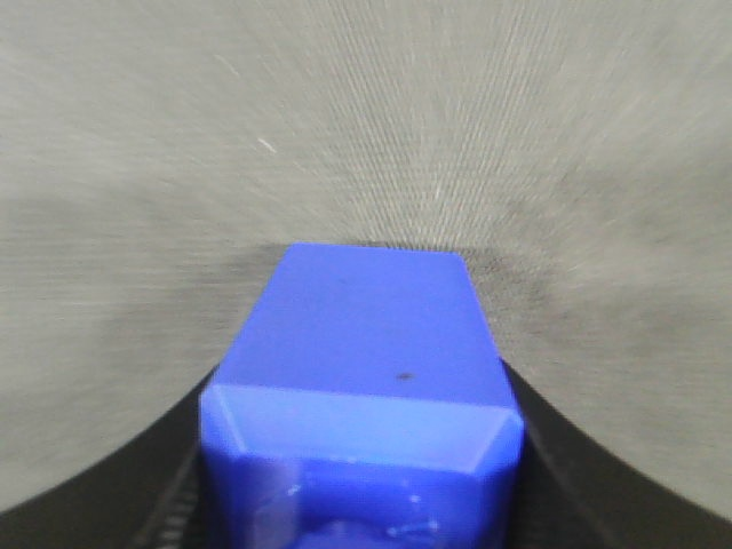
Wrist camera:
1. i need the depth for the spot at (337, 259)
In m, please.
0.140m
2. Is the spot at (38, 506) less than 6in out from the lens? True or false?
True
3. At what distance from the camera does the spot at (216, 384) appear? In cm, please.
7.9cm
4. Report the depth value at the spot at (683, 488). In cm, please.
19.7cm
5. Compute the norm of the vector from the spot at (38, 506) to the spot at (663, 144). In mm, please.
179mm
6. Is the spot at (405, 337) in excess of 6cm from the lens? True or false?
True
